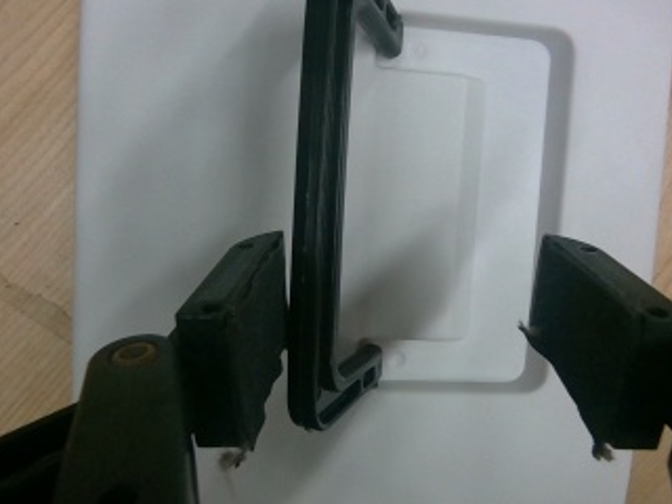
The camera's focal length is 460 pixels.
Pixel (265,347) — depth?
The distance from the camera to pixel (265,347) is 0.083 m.
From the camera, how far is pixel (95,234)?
From the viewpoint of this photo, pixel (95,234) is 0.152 m away.
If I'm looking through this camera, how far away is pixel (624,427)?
Looking through the camera, pixel (624,427) is about 0.071 m away.
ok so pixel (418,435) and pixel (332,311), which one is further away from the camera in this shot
Measured from the camera, the farther of pixel (418,435) and pixel (332,311) is pixel (418,435).
